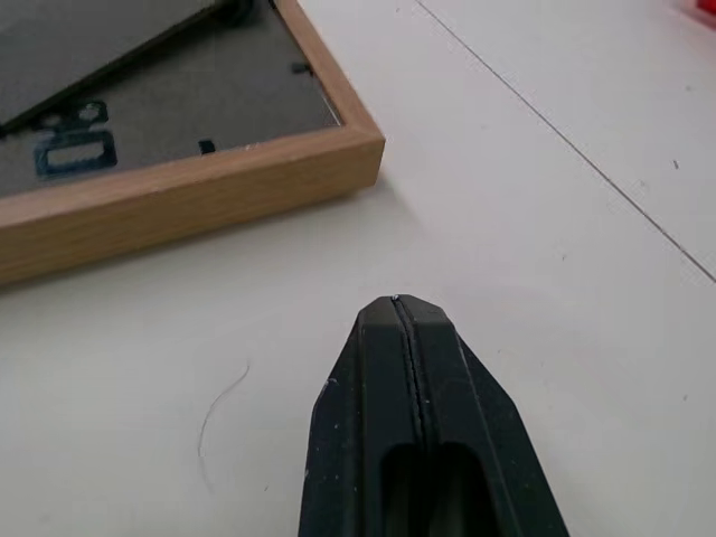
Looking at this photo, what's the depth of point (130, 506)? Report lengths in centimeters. 9.3
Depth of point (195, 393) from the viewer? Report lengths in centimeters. 10.7
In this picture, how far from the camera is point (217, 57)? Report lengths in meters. 0.162
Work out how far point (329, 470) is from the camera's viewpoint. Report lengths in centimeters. 5.7
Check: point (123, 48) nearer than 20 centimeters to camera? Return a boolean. true
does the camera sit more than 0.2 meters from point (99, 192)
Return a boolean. false
